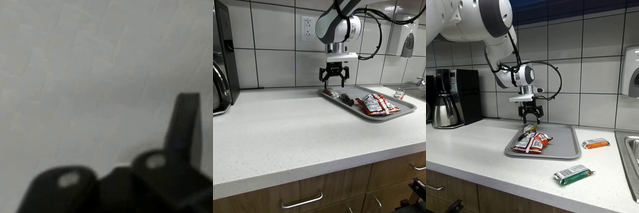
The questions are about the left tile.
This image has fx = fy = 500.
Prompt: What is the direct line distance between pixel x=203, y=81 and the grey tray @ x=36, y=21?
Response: Best guess: 7.0 cm.

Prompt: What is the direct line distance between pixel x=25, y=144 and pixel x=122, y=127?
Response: Best guess: 4.6 cm.

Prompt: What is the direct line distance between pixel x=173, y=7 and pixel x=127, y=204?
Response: Best guess: 9.5 cm.

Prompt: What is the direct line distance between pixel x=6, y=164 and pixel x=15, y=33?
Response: Best guess: 6.5 cm.

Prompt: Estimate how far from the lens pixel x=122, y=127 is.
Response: Around 21.9 cm.

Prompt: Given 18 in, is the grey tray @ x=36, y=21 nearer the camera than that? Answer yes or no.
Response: Yes.

